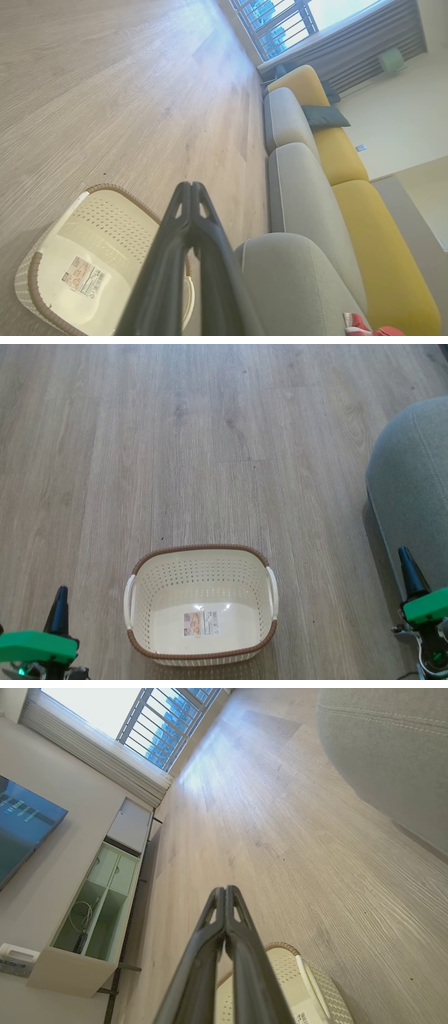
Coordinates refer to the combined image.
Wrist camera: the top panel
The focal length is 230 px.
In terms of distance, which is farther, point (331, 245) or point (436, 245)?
point (436, 245)

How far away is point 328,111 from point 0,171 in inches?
123.75

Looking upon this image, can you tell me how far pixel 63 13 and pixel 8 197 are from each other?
625 millimetres

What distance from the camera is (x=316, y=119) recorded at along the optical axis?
279.9cm

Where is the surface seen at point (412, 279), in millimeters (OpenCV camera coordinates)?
(1086, 645, 1413)

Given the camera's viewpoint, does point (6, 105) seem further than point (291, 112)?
No

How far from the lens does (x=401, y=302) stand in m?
1.342

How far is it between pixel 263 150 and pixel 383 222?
1.018m

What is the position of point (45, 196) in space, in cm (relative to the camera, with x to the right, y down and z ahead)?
(-37.6, 6.2, 43.7)

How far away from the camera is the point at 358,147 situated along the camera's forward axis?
9.390 feet

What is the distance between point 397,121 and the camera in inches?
110.60

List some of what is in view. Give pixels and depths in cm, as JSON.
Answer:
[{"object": "dark cushion", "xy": [321, 116], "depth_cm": 284.6}]

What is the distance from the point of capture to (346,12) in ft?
10.920

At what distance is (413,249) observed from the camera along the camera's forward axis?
1.766 m

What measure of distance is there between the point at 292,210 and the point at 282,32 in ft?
10.685

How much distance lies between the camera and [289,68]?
3612 millimetres

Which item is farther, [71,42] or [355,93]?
[355,93]

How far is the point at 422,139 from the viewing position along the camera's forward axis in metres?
2.460
